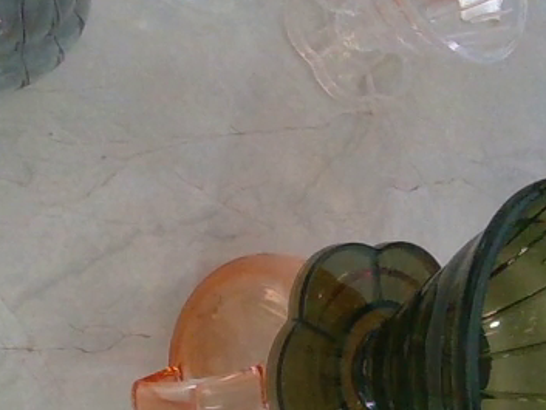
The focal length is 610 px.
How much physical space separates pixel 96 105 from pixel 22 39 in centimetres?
5.8

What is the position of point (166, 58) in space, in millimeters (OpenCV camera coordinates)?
(-53, -72, 298)

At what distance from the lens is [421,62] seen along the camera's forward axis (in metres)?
0.411

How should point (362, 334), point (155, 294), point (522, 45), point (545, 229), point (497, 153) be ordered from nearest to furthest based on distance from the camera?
point (545, 229)
point (362, 334)
point (155, 294)
point (497, 153)
point (522, 45)

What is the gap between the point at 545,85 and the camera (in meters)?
0.494

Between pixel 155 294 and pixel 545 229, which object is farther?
pixel 155 294

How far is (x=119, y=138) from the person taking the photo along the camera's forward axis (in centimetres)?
27.4

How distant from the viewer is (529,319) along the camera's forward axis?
0.203 meters

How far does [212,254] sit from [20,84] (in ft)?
0.374

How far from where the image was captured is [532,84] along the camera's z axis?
48.4 cm

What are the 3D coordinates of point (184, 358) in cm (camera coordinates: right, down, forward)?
(-3.9, 6.7, 25.9)

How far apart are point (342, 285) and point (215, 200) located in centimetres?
10.5

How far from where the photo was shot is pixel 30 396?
8.95 inches

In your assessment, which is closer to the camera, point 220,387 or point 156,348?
point 220,387

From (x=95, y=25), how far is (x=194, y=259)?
117 millimetres

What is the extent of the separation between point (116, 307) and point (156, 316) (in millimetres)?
19

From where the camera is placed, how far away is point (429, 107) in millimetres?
406

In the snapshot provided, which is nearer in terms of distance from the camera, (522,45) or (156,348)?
(156,348)

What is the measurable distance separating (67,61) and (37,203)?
0.220 feet

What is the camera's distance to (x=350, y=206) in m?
0.348

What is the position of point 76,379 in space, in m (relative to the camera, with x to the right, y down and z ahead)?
(-0.081, 0.072, 0.239)

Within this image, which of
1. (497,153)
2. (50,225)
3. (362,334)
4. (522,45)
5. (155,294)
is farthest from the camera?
(522,45)

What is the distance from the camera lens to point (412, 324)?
16.8 centimetres
